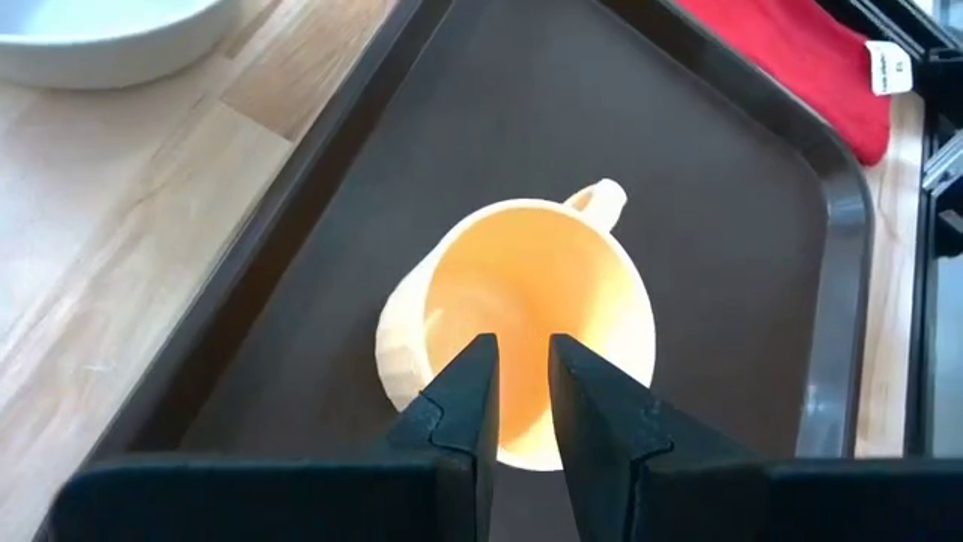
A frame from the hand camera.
Of the two objects the cup and the white bowl located at (78, 44), the farther one from the fingertips is the white bowl.
Considering only the image's vertical axis, the way the cup lies from the tray located at (513, 98) is down.
the white bowl located at (78, 44) is the destination; in depth from the camera, the tray located at (513, 98) goes closer
In this picture, the tray located at (513, 98) is positioned, with respect to the white bowl located at (78, 44), to the right.
